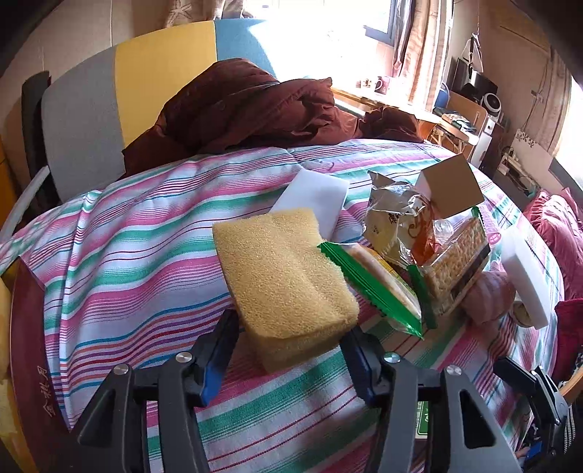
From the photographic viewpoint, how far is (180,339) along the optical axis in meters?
0.13

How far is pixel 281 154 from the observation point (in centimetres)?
30.7

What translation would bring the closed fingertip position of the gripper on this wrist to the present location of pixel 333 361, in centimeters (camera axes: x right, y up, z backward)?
(3.1, -3.5, -0.2)

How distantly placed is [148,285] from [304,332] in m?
0.14

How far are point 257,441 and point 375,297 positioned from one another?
0.345 ft

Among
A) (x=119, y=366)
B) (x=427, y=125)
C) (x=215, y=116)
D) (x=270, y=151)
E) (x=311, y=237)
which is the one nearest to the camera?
(x=119, y=366)

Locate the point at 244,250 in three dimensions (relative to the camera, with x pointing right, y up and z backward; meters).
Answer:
(-0.018, 0.002, -0.097)

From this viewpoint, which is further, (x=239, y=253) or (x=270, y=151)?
(x=270, y=151)

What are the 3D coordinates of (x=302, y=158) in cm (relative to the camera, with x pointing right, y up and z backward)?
(2.3, 14.1, -30.6)

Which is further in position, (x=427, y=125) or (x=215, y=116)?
(x=427, y=125)

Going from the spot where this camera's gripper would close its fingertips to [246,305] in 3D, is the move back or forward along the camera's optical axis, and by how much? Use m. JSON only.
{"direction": "back", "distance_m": 0.054}

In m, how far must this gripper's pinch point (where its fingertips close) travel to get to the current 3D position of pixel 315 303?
0.06

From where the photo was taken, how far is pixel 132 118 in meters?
0.53

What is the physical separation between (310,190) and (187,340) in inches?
6.84

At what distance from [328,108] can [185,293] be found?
0.34 meters

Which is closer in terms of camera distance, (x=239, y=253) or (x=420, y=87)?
(x=239, y=253)

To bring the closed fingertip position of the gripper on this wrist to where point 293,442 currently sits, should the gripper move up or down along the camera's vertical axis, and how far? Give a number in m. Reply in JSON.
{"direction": "down", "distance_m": 0.074}

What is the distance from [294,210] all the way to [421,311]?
0.12 metres

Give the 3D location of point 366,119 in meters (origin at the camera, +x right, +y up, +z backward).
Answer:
(0.196, 0.334, -0.456)

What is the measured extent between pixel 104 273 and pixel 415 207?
26.0 centimetres

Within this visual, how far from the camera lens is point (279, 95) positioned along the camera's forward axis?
0.793ft

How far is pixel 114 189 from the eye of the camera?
24.2cm

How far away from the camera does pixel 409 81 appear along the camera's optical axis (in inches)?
38.60

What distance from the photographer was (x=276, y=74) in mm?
654

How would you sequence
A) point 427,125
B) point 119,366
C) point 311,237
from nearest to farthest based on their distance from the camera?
point 119,366 → point 311,237 → point 427,125

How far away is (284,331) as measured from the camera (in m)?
0.07

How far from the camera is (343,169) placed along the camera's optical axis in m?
0.30
